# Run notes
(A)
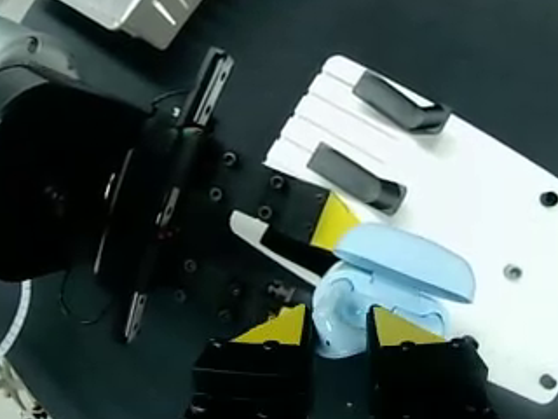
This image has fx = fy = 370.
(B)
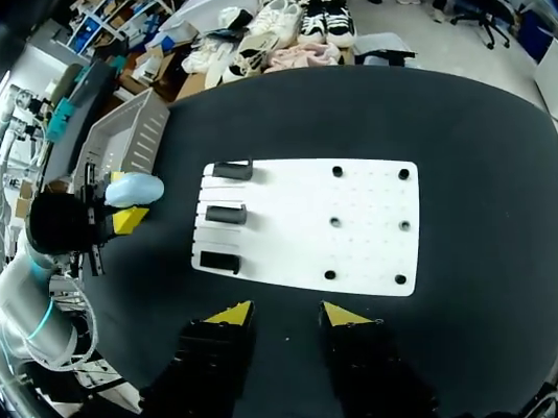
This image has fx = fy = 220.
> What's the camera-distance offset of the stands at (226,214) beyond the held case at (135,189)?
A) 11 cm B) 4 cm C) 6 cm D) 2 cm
A
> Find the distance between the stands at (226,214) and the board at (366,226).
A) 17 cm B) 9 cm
A
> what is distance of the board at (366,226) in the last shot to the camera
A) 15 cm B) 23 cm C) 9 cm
B
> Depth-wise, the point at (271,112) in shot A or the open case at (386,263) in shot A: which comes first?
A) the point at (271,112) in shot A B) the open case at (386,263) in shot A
B
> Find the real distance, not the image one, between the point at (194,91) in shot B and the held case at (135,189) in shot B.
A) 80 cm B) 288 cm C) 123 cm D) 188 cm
A
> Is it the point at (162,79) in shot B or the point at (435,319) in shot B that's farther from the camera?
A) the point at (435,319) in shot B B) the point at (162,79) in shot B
B
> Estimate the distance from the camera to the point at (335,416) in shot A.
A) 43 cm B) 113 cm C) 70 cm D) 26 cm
D
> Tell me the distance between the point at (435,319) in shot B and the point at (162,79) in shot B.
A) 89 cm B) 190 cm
B
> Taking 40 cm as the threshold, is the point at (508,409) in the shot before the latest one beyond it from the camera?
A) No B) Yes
A
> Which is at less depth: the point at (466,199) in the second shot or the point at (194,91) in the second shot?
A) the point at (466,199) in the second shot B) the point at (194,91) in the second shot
A
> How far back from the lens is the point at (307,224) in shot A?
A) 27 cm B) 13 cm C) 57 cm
B
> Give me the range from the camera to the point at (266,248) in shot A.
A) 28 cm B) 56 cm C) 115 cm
A
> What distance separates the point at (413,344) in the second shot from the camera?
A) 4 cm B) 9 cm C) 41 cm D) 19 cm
D
